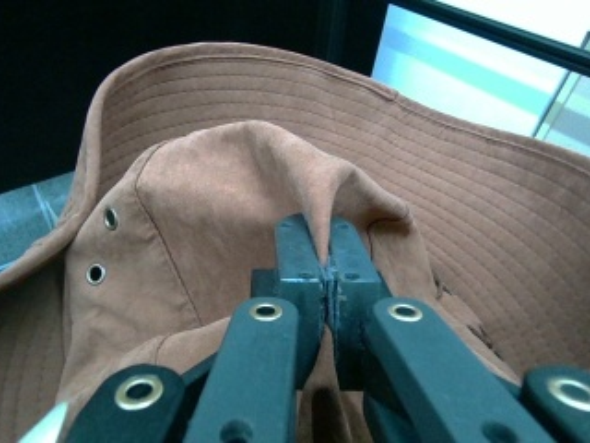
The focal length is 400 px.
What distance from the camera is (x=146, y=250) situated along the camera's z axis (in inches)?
6.37

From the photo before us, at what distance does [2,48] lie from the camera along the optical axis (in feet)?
3.454

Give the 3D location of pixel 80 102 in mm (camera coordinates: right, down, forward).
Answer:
(-708, -392, 1280)

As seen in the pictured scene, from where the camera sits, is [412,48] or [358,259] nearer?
[358,259]

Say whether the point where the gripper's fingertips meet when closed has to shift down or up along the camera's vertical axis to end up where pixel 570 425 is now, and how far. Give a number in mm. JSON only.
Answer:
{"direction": "down", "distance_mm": 20}

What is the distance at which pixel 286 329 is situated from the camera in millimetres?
69

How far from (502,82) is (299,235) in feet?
4.971

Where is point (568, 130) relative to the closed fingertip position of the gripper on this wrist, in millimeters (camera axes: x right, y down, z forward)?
(872, -299, 1205)

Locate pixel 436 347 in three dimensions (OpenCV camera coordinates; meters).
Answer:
(0.022, 0.020, 0.065)

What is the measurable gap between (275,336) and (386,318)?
20mm

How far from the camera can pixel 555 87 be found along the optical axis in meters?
1.271

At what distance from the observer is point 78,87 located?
1243 millimetres

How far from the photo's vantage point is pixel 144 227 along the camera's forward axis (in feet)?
0.525

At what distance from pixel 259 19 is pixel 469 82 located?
0.777 m

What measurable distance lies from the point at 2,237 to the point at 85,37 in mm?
757

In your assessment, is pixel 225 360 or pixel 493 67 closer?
pixel 225 360

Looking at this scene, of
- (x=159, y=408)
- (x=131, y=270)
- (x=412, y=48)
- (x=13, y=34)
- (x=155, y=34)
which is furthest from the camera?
(x=412, y=48)

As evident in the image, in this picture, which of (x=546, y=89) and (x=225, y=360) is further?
(x=546, y=89)

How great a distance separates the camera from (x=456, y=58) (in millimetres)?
1448

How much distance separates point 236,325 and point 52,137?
1513 mm

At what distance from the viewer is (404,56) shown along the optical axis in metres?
1.591

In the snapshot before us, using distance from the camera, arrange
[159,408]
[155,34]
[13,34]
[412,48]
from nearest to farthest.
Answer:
1. [159,408]
2. [13,34]
3. [155,34]
4. [412,48]

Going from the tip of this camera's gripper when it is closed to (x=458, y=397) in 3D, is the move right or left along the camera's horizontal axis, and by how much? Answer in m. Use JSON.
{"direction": "right", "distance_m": 0.018}

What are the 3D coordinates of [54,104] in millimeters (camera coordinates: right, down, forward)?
(-769, -375, 1237)

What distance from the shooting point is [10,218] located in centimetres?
141.2

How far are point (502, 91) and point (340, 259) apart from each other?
5.043ft

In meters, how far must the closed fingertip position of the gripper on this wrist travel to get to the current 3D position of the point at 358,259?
0.023
